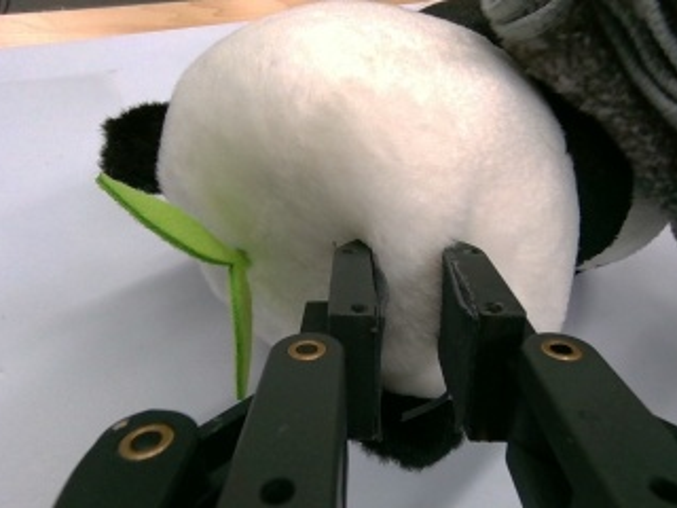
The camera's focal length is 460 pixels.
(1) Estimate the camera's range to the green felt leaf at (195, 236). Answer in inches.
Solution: The green felt leaf at (195, 236) is at a depth of 4.5 in.
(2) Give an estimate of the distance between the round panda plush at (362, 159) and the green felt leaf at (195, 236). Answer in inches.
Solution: The real-world distance between the round panda plush at (362, 159) and the green felt leaf at (195, 236) is approximately 1.8 in.
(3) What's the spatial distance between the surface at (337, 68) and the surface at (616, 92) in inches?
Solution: The vector from the surface at (337, 68) to the surface at (616, 92) has a length of 3.4 in.
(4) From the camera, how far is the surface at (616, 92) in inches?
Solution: From where the picture was taken, the surface at (616, 92) is about 5.1 in away.
